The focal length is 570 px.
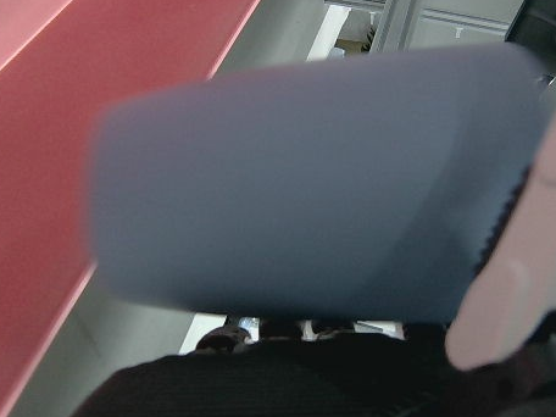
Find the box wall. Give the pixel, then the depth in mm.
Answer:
(27, 79), 294 mm

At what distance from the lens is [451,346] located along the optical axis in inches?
3.57

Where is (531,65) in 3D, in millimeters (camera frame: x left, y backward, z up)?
(-53, -115, 30)

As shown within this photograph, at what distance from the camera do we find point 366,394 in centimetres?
9.4

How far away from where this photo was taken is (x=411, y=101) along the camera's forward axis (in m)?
0.111

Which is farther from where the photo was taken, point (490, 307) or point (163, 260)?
point (163, 260)

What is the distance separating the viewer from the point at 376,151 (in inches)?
4.35

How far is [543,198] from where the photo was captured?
83 millimetres

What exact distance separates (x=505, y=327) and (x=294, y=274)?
0.055 meters

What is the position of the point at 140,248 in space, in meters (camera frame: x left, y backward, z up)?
(0.033, -0.137, -0.009)

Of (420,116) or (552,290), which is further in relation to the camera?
(420,116)

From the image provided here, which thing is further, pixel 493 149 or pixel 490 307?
pixel 493 149

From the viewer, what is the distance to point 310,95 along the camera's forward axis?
0.387 feet

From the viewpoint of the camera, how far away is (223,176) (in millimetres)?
119

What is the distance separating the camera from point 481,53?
11.7 centimetres

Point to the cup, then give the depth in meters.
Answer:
[306,203], 0.115 meters

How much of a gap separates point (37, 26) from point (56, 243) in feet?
0.482

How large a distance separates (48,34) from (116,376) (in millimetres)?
269
